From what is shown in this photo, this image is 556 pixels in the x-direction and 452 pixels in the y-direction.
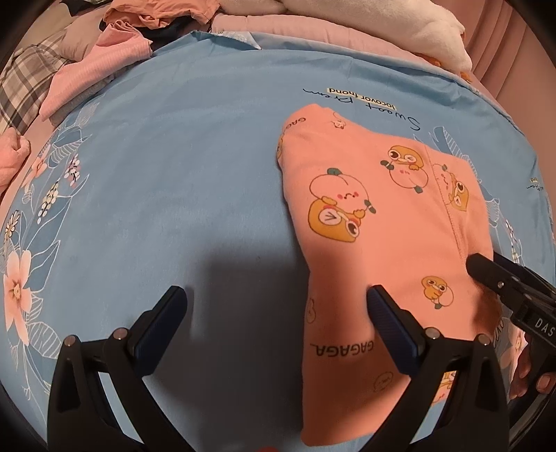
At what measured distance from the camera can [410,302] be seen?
0.10 meters

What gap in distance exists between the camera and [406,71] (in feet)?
0.82

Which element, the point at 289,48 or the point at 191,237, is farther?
the point at 289,48

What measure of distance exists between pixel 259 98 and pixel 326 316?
23.1 centimetres

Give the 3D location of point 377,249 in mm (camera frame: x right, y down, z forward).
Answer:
(55, 11, 112)

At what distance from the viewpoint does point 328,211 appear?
114 mm

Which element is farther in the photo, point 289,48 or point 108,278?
point 289,48

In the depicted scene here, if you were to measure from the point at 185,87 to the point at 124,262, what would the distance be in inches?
9.22

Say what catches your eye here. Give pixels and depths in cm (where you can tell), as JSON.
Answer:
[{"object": "pink cover", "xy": [312, 34]}, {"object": "blue floral sheet", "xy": [155, 175], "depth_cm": 15.6}]

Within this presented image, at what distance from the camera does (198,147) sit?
0.17 m

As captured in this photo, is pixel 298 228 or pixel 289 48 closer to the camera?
pixel 298 228

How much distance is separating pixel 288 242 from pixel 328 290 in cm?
5.1

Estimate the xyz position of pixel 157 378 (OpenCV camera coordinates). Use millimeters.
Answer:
(-75, 92, 91)

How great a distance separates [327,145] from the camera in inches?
5.37

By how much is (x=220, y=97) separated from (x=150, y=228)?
17.2cm

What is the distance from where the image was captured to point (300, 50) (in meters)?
0.26

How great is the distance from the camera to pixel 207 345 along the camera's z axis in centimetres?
10.6

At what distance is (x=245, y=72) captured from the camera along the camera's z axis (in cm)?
23.7
